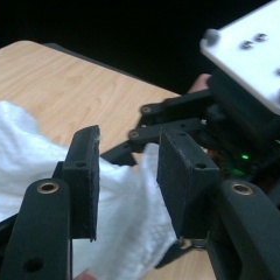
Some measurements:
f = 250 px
Of the spot at column 81, row 25 and the spot at column 223, row 256, nearest the camera position is the spot at column 223, row 256.
Out of the spot at column 148, row 63 and the spot at column 258, row 60, closest to the camera is the spot at column 258, row 60.
Comparing the spot at column 222, row 89 with the spot at column 238, row 218, the nearer to the camera is the spot at column 238, row 218.
